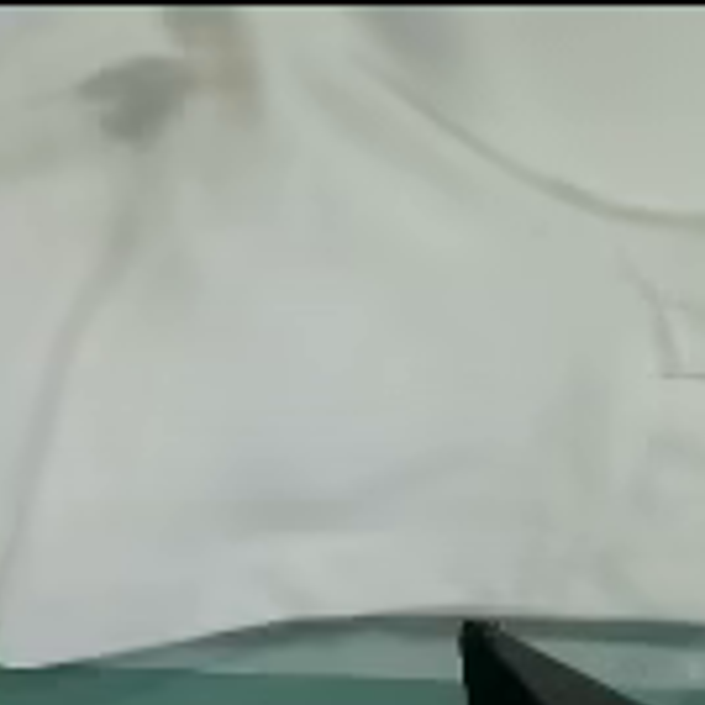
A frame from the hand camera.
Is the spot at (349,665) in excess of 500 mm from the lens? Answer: No
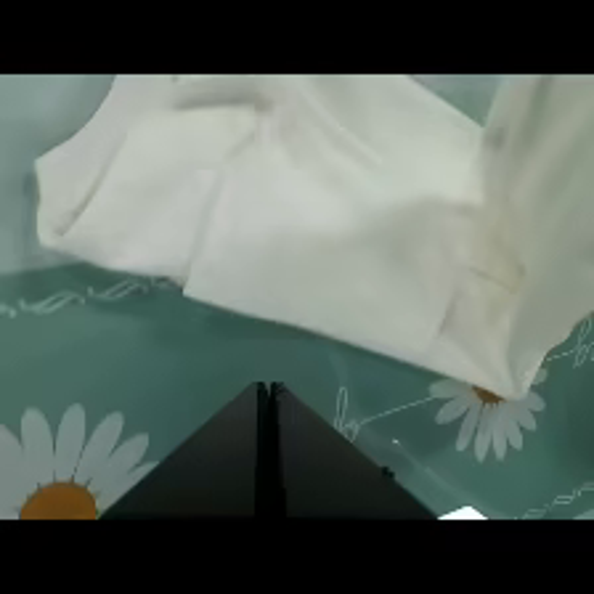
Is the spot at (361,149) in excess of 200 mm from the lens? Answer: Yes
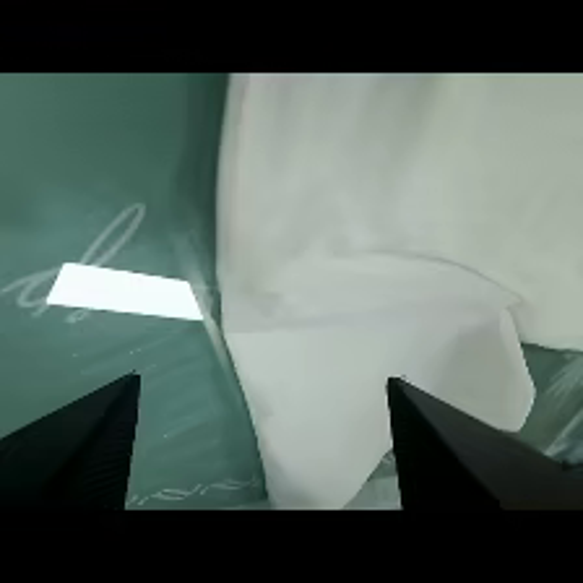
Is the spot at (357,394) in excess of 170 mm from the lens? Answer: Yes
